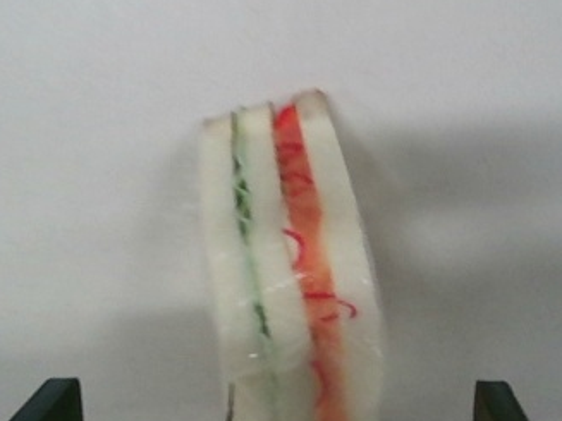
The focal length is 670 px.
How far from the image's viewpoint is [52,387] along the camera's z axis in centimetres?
14.6

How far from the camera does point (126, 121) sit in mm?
253

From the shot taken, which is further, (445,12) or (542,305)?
(542,305)

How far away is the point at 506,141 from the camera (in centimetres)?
25.1

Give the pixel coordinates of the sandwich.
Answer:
(294, 342)

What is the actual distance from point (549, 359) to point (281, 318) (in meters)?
0.137

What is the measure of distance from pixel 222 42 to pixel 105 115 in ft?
0.170

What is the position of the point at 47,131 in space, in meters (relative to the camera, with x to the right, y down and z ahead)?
(-0.087, -0.030, 0.255)

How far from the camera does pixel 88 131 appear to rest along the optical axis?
254 millimetres

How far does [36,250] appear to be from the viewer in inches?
10.48

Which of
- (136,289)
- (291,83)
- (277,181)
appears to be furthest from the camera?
(136,289)

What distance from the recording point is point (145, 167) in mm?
257

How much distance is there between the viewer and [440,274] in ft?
0.870

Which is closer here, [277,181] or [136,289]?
[277,181]

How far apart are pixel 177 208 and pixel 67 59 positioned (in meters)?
0.068

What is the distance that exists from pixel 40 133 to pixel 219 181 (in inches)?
2.90

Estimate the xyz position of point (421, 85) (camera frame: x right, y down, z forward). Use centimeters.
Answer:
(5.3, -4.7, 24.7)

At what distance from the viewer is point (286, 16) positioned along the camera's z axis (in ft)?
0.794
